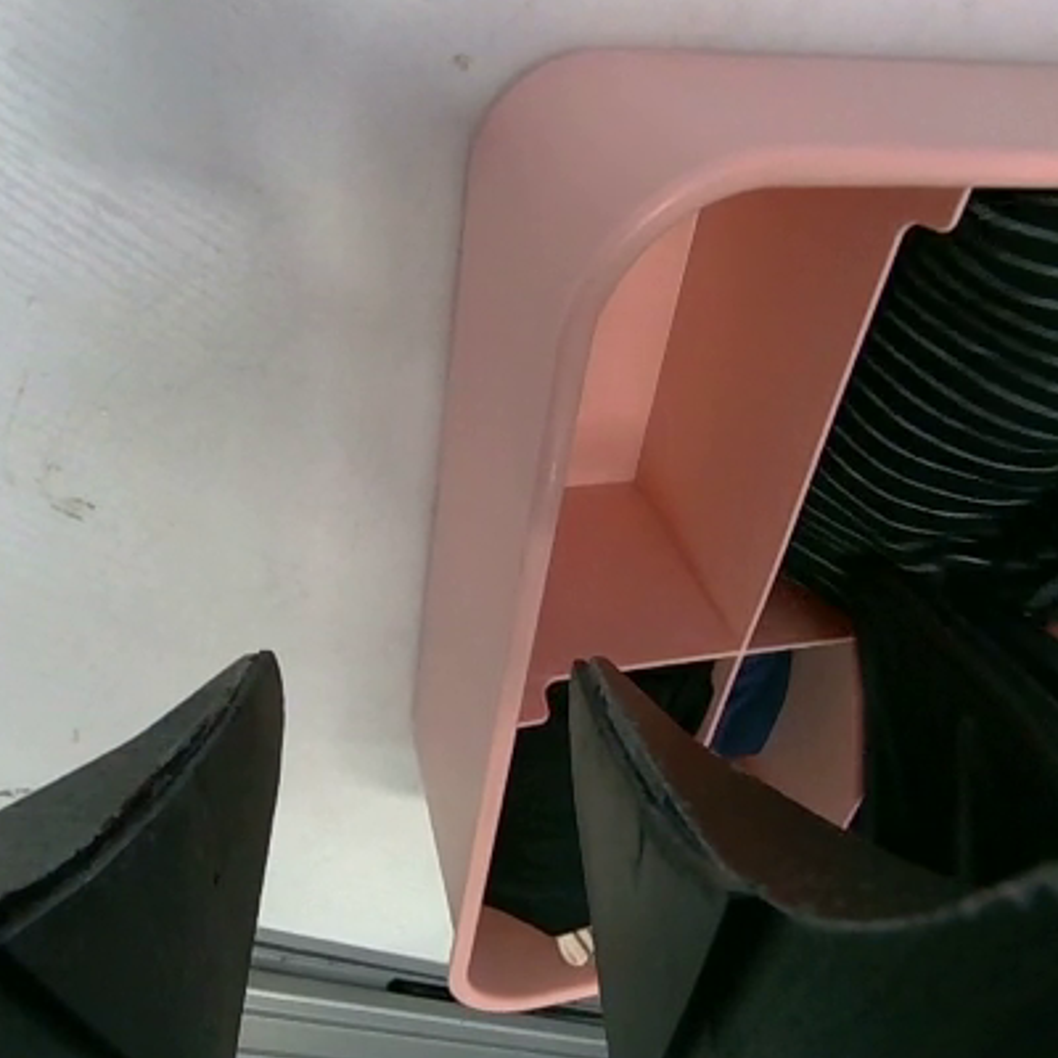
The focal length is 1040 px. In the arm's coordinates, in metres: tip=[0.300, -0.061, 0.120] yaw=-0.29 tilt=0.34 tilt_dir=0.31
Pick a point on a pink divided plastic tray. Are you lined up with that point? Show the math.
Pink divided plastic tray: at (596, 450)
Where the gripper would land: (312, 329)
Offset right in the image ≈ 0.068 m
Offset up in the image ≈ -0.042 m
Image right, in the arm's axes = (cos(yaw), sin(yaw)) = (cos(-0.29), sin(-0.29)) = (0.958, -0.286)
Image up, in the arm's axes = (-sin(yaw), cos(yaw)) = (0.286, 0.958)
Move = offset right × image right + offset up × image up = 0.068 × (0.958, -0.286) + (-0.042) × (0.286, 0.958) = (0.053, -0.060) m
Target = tip + move = (0.300, -0.061) + (0.053, -0.060) = (0.353, -0.121) m
Distance to move = √(0.053² + (-0.060)²) = 0.080 m
Lined up (within 0.02 m)? 0.080 ≥ 0.02, so no
